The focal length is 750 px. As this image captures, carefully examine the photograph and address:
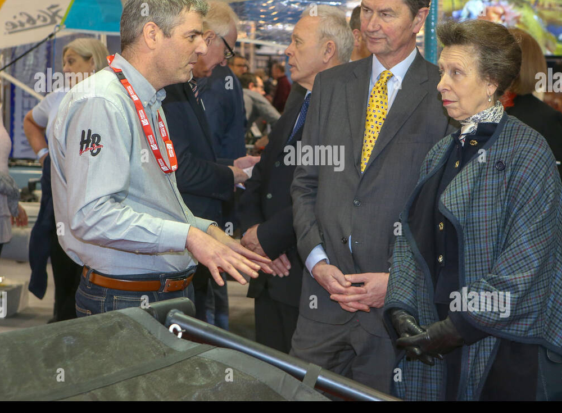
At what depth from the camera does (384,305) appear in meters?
2.19

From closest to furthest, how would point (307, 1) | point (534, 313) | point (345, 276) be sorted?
point (534, 313) → point (345, 276) → point (307, 1)

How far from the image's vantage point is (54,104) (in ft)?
14.7

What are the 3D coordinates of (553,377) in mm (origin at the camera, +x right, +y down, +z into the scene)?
(700, 440, 1917)

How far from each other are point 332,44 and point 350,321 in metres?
1.14

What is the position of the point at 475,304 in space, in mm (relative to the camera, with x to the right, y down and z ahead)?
(489, 246, 1878)

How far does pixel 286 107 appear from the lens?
9.99ft

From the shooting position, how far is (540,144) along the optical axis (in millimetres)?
1944

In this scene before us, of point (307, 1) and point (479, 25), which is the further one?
point (307, 1)

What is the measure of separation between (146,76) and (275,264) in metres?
1.05

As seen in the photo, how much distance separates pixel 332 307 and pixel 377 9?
98 centimetres

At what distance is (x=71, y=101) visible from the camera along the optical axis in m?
2.01

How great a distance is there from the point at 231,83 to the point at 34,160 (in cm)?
485

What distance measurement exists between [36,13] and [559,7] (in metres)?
6.56

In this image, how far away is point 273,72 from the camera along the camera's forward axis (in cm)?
1065

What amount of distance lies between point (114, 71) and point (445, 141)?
949mm

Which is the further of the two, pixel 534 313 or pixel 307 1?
pixel 307 1

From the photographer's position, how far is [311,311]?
253 centimetres

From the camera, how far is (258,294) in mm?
3059

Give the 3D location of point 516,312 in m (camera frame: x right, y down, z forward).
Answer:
(0.59, 0.27, 1.88)

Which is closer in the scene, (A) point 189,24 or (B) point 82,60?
(A) point 189,24

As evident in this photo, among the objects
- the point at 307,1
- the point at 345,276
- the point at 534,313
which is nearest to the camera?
the point at 534,313

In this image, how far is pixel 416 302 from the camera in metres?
2.05
